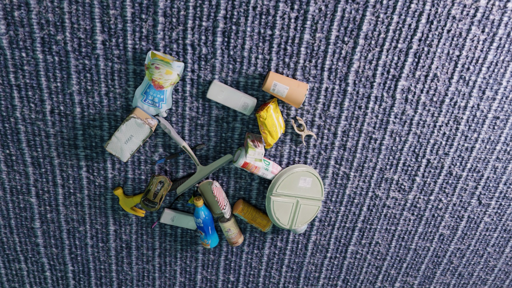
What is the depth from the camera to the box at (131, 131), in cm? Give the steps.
Opposite edges: (148, 114), (115, 155)
True size across the view ≈ 16.1 cm
Apparent size = sqrt((148 - 115)^2 + (155 - 114)^2) = 53 px
Focal length ≈ 370 px
Depth = focal length * true size / apparent size = 370 * 16.1 / 53 = 112.4 cm
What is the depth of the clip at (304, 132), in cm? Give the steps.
Opposite edges: (291, 120), (305, 144)
True size across the view ≈ 9.0 cm
Apparent size = sqrt((305 - 291)^2 + (144 - 120)^2) = 28 px
Depth = focal length * true size / apparent size = 370 * 9.0 / 28 = 118.9 cm
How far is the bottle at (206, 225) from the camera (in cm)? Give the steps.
Opposite edges: (197, 196), (211, 247)
True size across the view ≈ 18.5 cm
Apparent size = sqrt((211 - 197)^2 + (247 - 196)^2) = 53 px
Depth = focal length * true size / apparent size = 370 * 18.5 / 53 = 129.2 cm
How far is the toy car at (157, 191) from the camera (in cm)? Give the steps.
Opposite edges: (164, 175), (146, 210)
True size across the view ≈ 12.7 cm
Apparent size = sqrt((164 - 146)^2 + (210 - 175)^2) = 39 px
Depth = focal length * true size / apparent size = 370 * 12.7 / 39 = 120.5 cm
